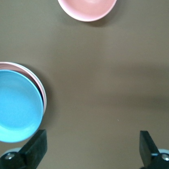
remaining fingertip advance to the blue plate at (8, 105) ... 27.1cm
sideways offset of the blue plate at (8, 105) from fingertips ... left: 25.6cm
